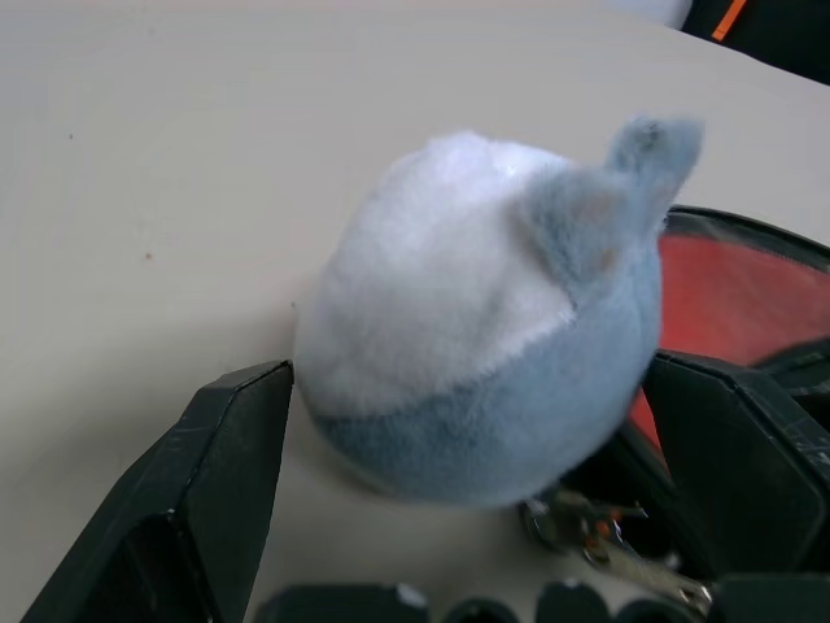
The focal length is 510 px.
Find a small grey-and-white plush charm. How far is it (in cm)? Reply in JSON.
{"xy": [485, 357], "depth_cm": 7.0}
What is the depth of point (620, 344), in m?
0.079
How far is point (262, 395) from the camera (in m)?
0.087
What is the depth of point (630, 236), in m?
0.068
